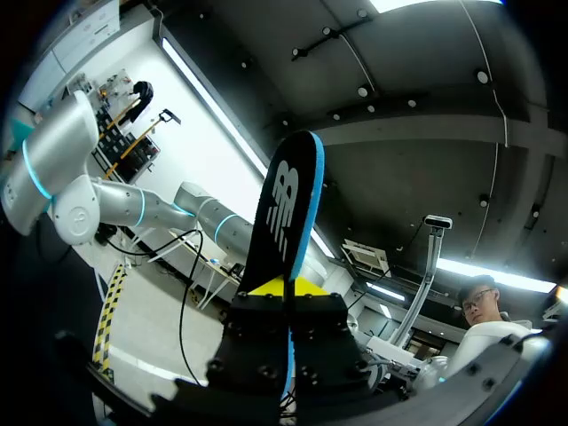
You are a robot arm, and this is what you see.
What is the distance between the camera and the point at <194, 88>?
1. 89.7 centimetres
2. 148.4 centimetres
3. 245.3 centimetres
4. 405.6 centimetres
3.
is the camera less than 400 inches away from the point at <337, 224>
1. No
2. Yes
2.
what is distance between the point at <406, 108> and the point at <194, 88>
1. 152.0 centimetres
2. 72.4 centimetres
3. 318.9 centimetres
3.
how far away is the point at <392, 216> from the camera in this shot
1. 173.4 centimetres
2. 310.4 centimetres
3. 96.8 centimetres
2.
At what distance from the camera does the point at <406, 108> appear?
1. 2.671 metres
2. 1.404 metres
2.
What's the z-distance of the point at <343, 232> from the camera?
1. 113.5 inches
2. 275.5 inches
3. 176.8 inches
3.
